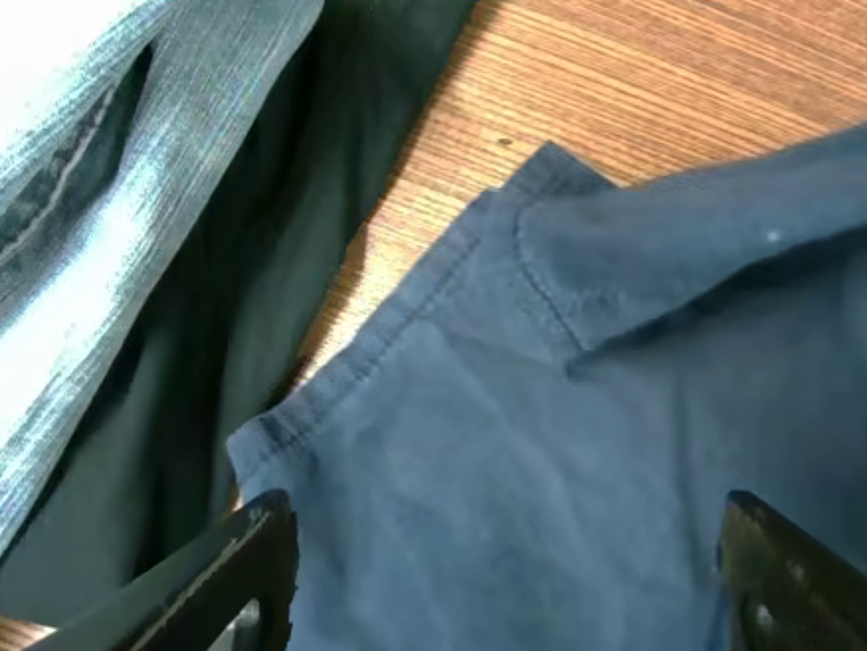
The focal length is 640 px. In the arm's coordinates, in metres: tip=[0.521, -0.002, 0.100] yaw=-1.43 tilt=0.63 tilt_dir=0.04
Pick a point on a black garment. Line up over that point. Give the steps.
Black garment: at (137, 493)
Going straight down, the gripper lands at: (486, 461)
Gap right in the image ≈ -0.091 m
Gap up in the image ≈ -0.006 m
Image right, in the arm's axes = (cos(yaw), sin(yaw)) = (cos(-1.43), sin(-1.43)) = (0.140, -0.990)
Image up, in the arm's axes = (-sin(yaw), cos(yaw)) = (0.990, 0.140)
Move = gap right × image right + gap up × image up = -0.091 × (0.140, -0.990) + (-0.006) × (0.990, 0.140) = (-0.019, 0.089) m
New position = tip + move = (0.521, -0.002) + (-0.019, 0.089) = (0.502, 0.087) m
Distance to move = √((-0.019)² + 0.089²) = 0.091 m
Lined up before moving (within 0.02 m)? 0.091 ≥ 0.02, so no
